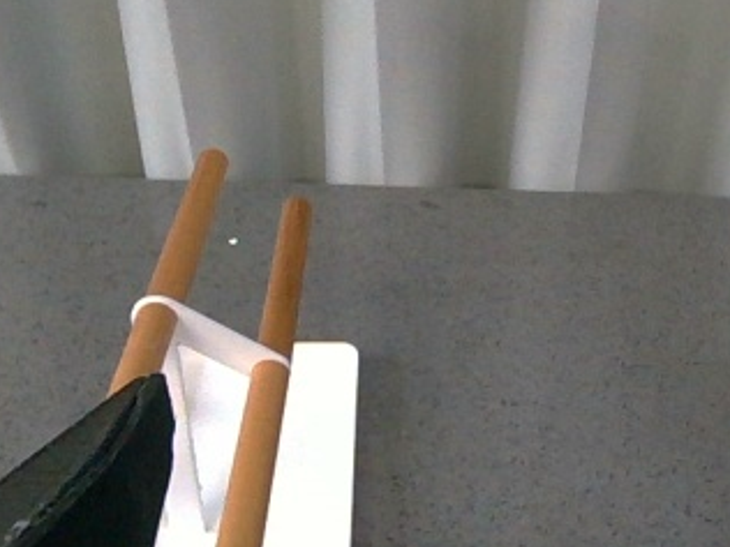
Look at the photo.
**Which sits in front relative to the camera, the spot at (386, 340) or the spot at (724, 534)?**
the spot at (724, 534)

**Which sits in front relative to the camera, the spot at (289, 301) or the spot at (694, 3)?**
the spot at (289, 301)

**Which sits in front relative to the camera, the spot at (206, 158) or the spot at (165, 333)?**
the spot at (165, 333)

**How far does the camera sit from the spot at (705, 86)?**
about 655mm

